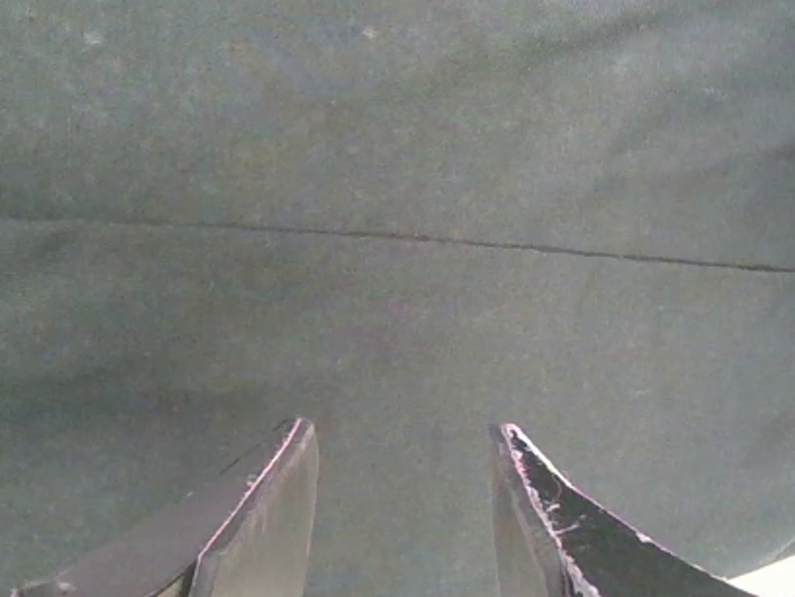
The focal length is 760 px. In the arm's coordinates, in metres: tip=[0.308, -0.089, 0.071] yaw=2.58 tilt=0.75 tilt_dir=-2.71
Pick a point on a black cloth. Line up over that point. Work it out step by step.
Black cloth: at (411, 142)
Spot straight below the gripper: (303, 351)
Error right in the picture ≈ 0.031 m
Error up in the picture ≈ 0.054 m
Picture right, in the arm's axes = (cos(yaw), sin(yaw)) = (cos(2.58), sin(2.58)) = (-0.846, 0.533)
Picture up, in the arm's axes = (-sin(yaw), cos(yaw)) = (-0.533, -0.846)
Move = error right × picture right + error up × picture up = 0.031 × (-0.846, 0.533) + 0.054 × (-0.533, -0.846) = (-0.055, -0.029) m
New position = tip + move = (0.308, -0.089) + (-0.055, -0.029) = (0.253, -0.118) m
Length of the move = √((-0.055)² + (-0.029)²) = 0.062 m
Lined up already (within 0.02 m)? 0.062 ≥ 0.02, so no
